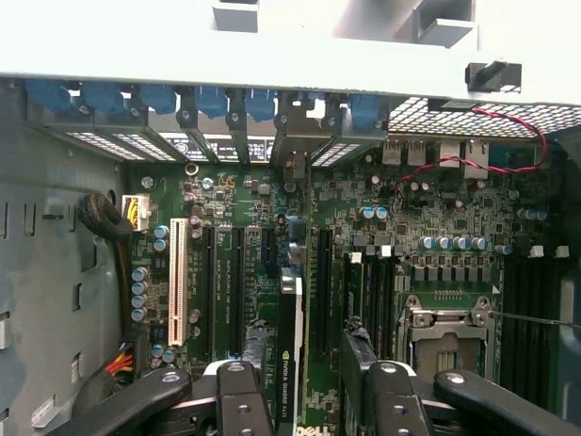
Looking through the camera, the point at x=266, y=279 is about 0.27 meters away.
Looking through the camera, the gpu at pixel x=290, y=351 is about 0.20 meters away.
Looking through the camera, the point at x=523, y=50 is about 0.30 meters away.
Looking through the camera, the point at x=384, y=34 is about 0.29 meters away.
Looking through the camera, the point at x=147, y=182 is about 0.26 meters away.
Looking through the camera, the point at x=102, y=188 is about 0.23 meters away.
